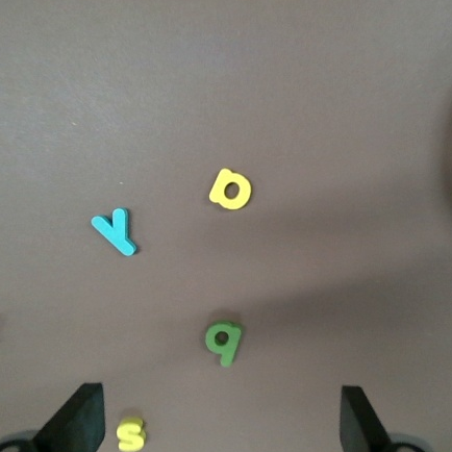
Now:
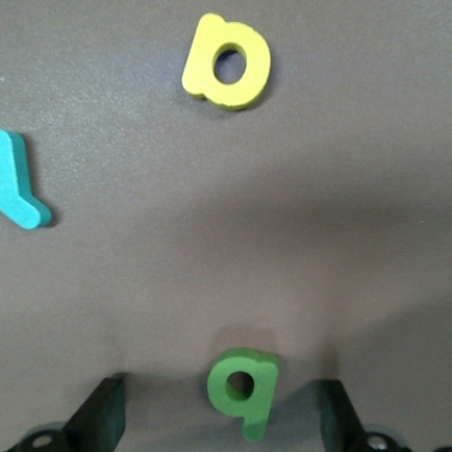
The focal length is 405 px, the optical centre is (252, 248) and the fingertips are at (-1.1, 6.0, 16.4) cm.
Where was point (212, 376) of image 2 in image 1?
[208, 332]
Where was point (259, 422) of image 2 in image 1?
[229, 357]
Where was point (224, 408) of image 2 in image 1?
[212, 349]
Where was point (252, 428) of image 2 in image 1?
[225, 360]
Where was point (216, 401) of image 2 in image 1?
[209, 345]
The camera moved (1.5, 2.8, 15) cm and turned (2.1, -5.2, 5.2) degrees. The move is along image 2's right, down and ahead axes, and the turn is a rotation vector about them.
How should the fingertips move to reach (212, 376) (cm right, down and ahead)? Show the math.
In image 1: (208, 332)
Lens distortion: small
Without the rotation = (208, 332) rotated by (-2.1, 5.2, -5.2) degrees = (253, 349)
Shift in x = 253 - 212 = 41 px
Pixels from centre = 253 - 252 = 1 px
Depth = (focal length * move right - pixels from centre * move ahead) / shift = (405 * 1.5 - 1 * 15) / 41 = (607.5 - 15) / 41 = 592.5 / 41 = 14.5 cm
Right of the camera = (x - centre x) * depth / focal length = (212 - 252) * 14.5 / 405 = -1.4 cm
Down from the camera = (y - centre y) * depth / focal length = (376 - 248) * 14.5 / 405 = 4.6 cm
Offset = (right, down, depth) - fingertips = (-1.4, 4.6, 14.5) - (-1.1, 6.0, 16.4) = (-0.3, -1.4, -1.9) cm
Between the fingers? maybe
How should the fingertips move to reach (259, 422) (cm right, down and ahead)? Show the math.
In image 1: (229, 357)
Lens distortion: small
Without the rotation = (229, 357) rotated by (-2.1, 5.2, -5.2) degrees = (276, 373)
Shift in y = 373 - 422 = -49 px
Pixels from centre = 373 - 248 = 125 px
Depth = (focal length * move down - pixels from centre * move ahead) / shift = (405 * 2.8 - 125 * 15) / (-49) = (1134 - 1875) / (-49) = -741 / (-49) = 15.1 cm
Right of the camera = (x - centre x) * depth / focal length = (259 - 252) * 15.1 / 405 = 0.3 cm
Down from the camera = (y - centre y) * depth / focal length = (422 - 248) * 15.1 / 405 = 6.5 cm
Offset = (right, down, depth) - fingertips = (0.3, 6.5, 15.1) - (-1.1, 6.0, 16.4) = (1.4, 0.5, -1.3) cm
Between the fingers? yes
